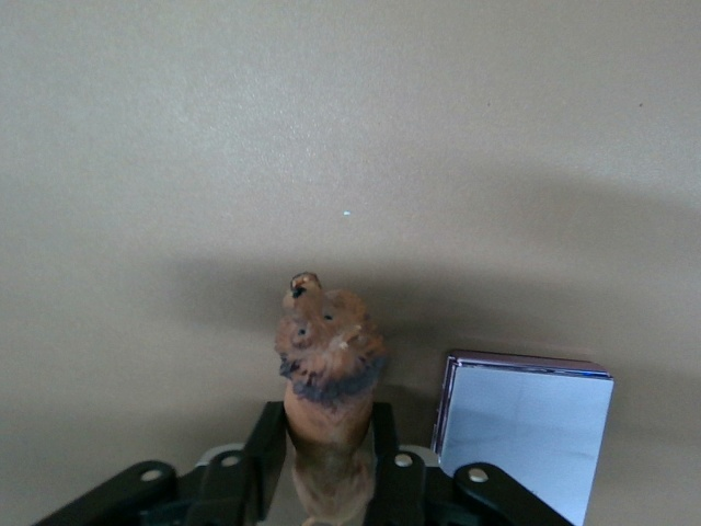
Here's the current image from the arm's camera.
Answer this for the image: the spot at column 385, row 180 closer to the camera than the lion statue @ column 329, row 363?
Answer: nope
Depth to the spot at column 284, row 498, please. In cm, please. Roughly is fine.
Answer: 20cm
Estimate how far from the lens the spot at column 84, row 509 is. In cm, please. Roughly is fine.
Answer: 10cm
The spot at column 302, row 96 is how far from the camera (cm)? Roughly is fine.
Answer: 17cm
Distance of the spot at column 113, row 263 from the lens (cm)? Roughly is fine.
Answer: 18cm
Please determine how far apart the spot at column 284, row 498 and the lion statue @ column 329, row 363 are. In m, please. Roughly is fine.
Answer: 0.11m
